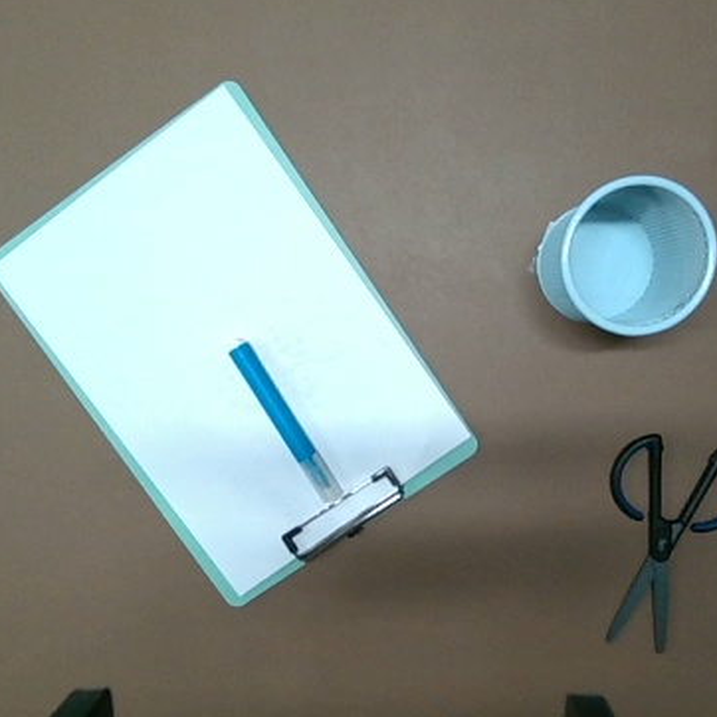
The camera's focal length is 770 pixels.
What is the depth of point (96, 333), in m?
0.545
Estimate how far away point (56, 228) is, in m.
0.534
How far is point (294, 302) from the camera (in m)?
0.539
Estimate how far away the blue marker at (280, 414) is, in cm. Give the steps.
True span ≈ 12.6 cm
Endpoints: (238, 347), (333, 498)
Span in the image = sqrt((333 - 238)^2 + (498 - 347)^2) = 178 px
Depth = focal length * true span / span in the image = 770 * 12.6 / 178 = 54.5 cm
